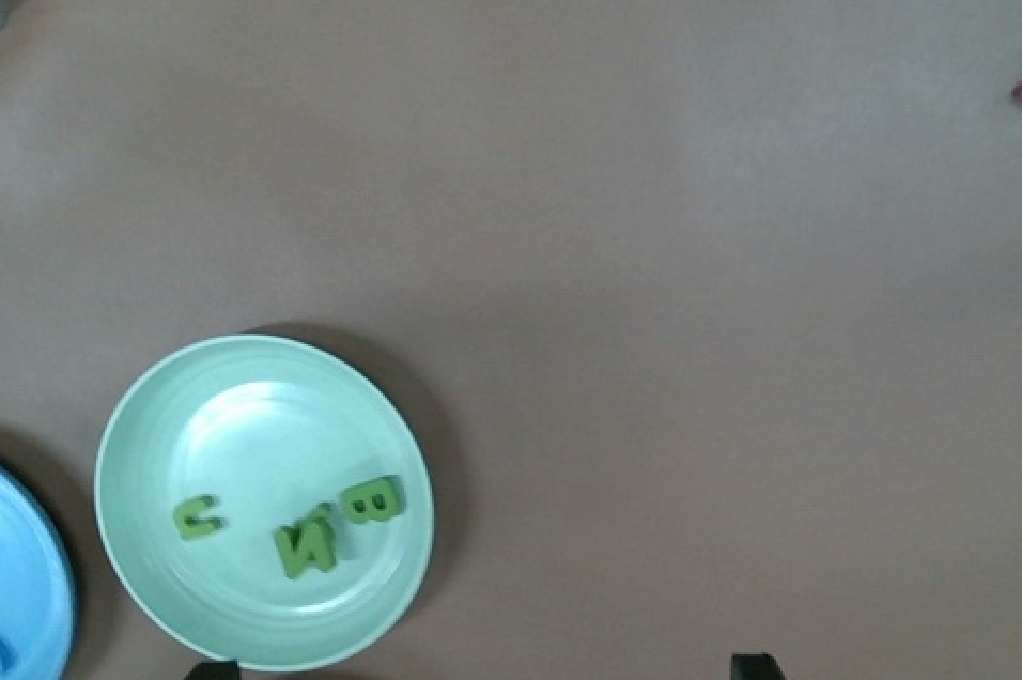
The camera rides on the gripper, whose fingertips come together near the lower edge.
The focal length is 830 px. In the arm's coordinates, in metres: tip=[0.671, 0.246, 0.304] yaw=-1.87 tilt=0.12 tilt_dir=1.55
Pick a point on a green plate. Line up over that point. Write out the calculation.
Green plate: pixel (264, 426)
Where the gripper would land: (583, 391)
Offset right in the picture ≈ -0.185 m
Offset up in the picture ≈ -0.020 m
Picture right, in the arm's axes = (cos(yaw), sin(yaw)) = (cos(-1.87), sin(-1.87)) = (-0.295, -0.956)
Picture up, in the arm's axes = (-sin(yaw), cos(yaw)) = (0.956, -0.295)
Move = offset right * picture right + offset up * picture up = -0.185 * (-0.295, -0.956) + (-0.020) * (0.956, -0.295) = (0.035, 0.183) m
New position = tip + move = (0.671, 0.246) + (0.035, 0.183) = (0.706, 0.429) m
Length of the move = sqrt(0.035^2 + 0.183^2) = 0.186 m
Lined up to begin with (within 0.02 m)? 0.186 >= 0.02, so no
